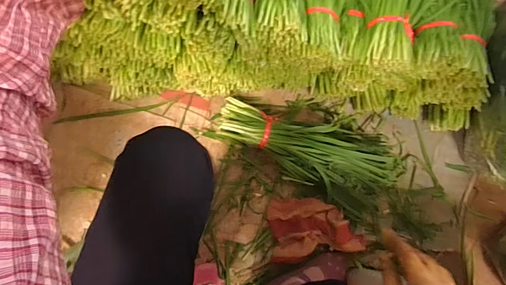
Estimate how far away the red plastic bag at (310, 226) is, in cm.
84.0
